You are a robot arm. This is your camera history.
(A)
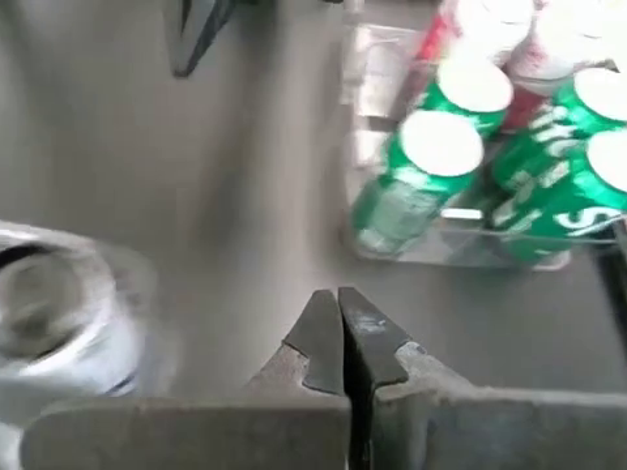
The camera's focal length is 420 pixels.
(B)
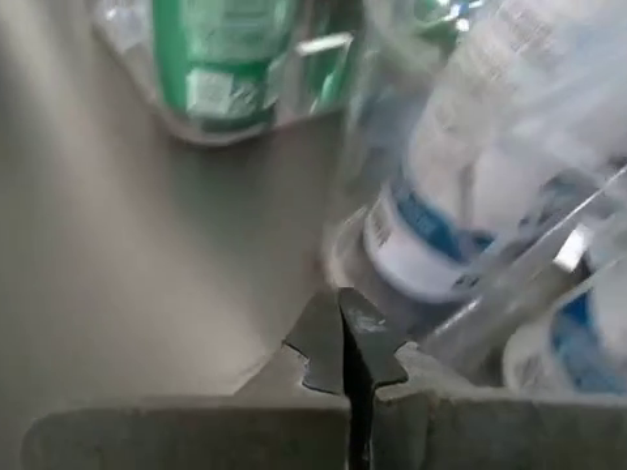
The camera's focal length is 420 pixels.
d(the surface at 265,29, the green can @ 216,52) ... 1 inch.
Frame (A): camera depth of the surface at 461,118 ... 13 inches.
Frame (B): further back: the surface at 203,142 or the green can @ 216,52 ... The surface at 203,142.
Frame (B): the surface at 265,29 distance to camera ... 7 inches.
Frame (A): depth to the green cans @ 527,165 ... 15 inches.
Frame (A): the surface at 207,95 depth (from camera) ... 17 inches.
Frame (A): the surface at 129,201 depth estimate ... 14 inches.
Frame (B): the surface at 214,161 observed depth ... 8 inches.
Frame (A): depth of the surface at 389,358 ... 3 inches.
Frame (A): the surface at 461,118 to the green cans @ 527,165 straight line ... 4 inches.
